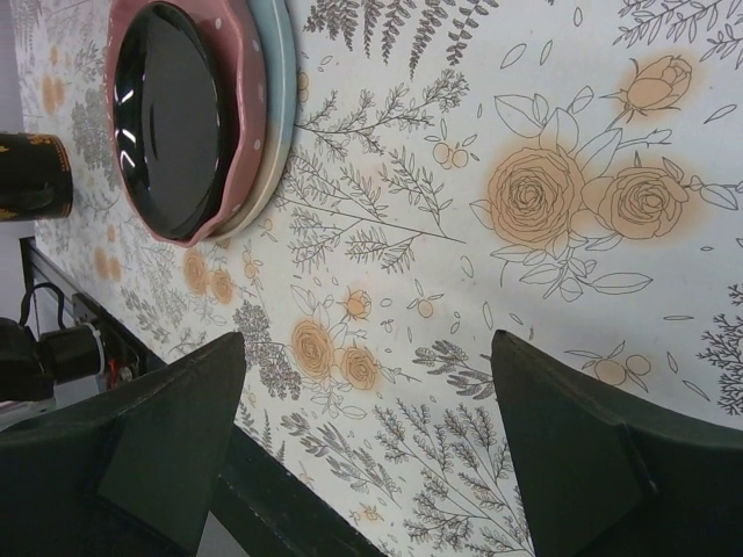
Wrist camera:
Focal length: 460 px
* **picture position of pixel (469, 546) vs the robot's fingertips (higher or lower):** lower
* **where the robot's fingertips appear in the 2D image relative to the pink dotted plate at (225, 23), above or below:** below
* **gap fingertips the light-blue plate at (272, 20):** 8 inches
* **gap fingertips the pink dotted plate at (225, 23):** 9 inches
